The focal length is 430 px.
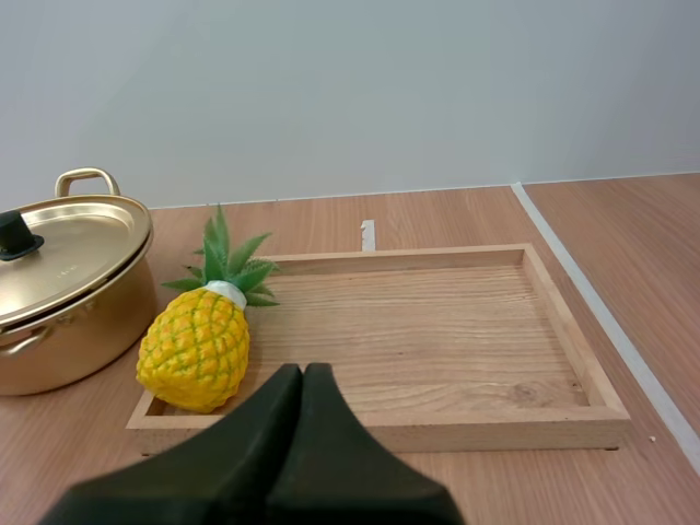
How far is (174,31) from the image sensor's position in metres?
0.379

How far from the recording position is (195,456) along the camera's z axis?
0.204 feet

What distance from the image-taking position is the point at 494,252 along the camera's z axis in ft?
1.091

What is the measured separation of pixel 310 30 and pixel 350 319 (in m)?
0.263

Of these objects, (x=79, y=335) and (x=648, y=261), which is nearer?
(x=79, y=335)

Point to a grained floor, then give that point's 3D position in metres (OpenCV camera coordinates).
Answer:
[438, 340], at (0.056, 0.049, 0.280)

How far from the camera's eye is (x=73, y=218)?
33.8cm

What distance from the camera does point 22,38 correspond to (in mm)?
386

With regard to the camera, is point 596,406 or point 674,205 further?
point 674,205

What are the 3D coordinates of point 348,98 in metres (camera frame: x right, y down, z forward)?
(-0.004, -0.165, 0.415)

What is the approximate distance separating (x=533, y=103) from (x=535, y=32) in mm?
64

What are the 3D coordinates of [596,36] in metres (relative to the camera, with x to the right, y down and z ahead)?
(0.218, -0.206, 0.376)

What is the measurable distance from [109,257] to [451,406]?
23.8 centimetres

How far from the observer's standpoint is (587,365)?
0.775 feet

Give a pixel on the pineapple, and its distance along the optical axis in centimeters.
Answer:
(196, 347), 21.9 centimeters

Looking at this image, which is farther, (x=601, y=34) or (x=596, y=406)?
(x=601, y=34)

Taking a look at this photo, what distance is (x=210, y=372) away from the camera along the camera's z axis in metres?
0.219

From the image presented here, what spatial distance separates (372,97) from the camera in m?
0.414

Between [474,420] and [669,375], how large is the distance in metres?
0.135
